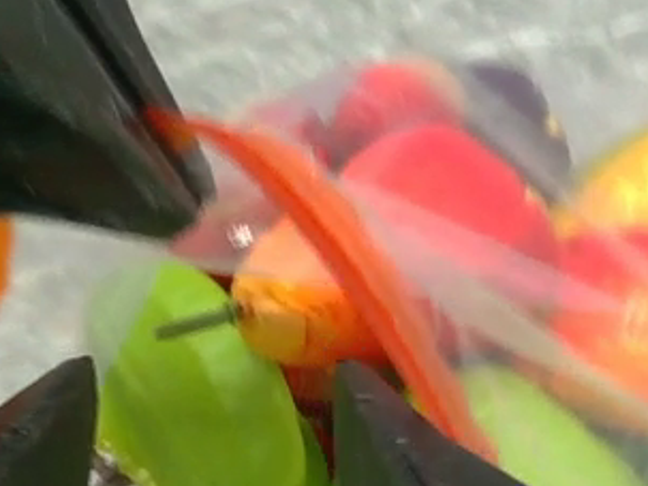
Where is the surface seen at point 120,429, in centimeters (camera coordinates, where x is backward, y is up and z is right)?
(-19.7, -4.5, -4.9)

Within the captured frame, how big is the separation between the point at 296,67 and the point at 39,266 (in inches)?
6.28

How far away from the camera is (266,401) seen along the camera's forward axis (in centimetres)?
19.5

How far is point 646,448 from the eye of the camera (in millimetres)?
221

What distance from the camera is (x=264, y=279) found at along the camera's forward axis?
18.9cm

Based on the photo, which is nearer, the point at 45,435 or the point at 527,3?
the point at 45,435

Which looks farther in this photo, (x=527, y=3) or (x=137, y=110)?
(x=527, y=3)

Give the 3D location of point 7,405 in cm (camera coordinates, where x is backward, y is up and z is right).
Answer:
(-11.3, -2.3, -4.4)

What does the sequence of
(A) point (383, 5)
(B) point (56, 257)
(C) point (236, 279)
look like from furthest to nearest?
(A) point (383, 5) → (B) point (56, 257) → (C) point (236, 279)

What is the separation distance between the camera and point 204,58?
439mm

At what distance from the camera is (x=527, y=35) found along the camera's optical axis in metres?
0.398

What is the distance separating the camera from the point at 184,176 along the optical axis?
0.140m

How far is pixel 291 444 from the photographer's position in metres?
0.197

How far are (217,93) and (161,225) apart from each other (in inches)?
11.40

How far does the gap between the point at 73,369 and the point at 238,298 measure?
5.9 cm

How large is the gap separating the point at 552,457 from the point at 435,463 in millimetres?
115

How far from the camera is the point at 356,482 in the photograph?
119 millimetres

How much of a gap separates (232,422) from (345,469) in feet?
0.222

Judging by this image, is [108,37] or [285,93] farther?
[285,93]

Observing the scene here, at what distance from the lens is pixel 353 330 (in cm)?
18.2

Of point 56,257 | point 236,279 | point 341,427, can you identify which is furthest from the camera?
point 56,257

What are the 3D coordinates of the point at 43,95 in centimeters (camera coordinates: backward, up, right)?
(-10.4, 1.9, -3.5)

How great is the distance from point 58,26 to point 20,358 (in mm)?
299
